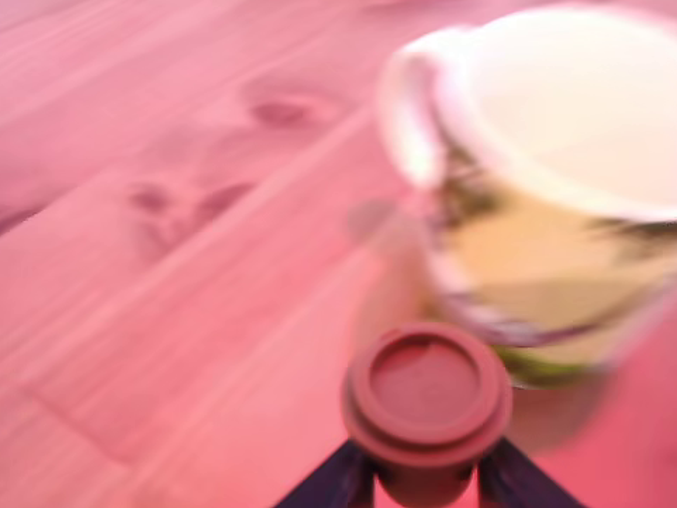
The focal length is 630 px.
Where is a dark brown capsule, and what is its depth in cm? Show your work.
Pixel: (427, 401)
Opposite edges: (375, 459), (487, 346)
Size in the image = √((487 - 375)² + (459 - 346)²) = 159 px
Actual size ≈ 2.6 cm
Depth = focal length · actual size / size in the image = 630 · 2.6 / 159 = 10.3 cm
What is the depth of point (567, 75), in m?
0.185
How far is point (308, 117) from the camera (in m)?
0.264
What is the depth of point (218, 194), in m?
0.232
